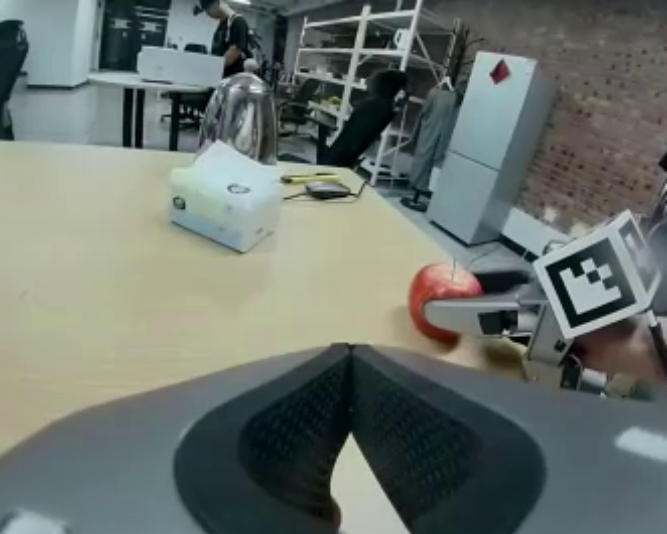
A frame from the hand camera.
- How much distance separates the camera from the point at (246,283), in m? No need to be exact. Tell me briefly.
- About 0.3 meters.
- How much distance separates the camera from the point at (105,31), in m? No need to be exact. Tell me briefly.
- About 3.9 meters.
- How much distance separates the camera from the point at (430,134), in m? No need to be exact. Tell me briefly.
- About 2.3 meters.
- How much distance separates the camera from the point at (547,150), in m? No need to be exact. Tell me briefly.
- About 2.0 meters.
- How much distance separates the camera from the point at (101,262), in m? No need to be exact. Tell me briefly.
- About 0.3 meters.
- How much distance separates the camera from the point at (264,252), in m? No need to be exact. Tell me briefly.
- About 0.4 meters.
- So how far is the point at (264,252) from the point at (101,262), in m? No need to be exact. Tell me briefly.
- Straight line: 0.2 meters.
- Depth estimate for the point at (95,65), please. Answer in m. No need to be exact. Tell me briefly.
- Somewhere near 4.5 meters.
